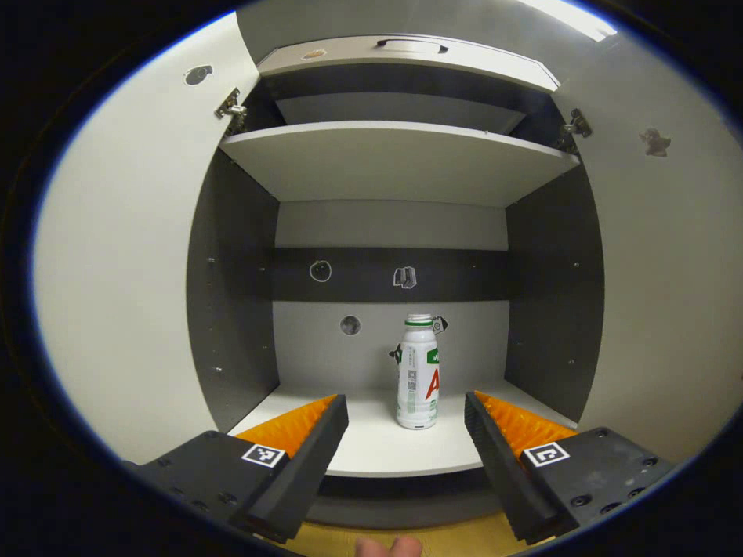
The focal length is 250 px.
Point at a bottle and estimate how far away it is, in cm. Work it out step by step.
Location: (418, 371)
Endpoints: (397, 369), (440, 374)
Apparent size = sqrt((440 - 397)^2 + (374 - 369)^2) = 43 px
True size: about 6.0 cm
Depth = focal length * true size / apparent size = 250 * 6.0 / 43 = 34.9 cm
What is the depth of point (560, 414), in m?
0.288
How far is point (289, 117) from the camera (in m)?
0.362
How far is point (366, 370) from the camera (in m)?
0.470
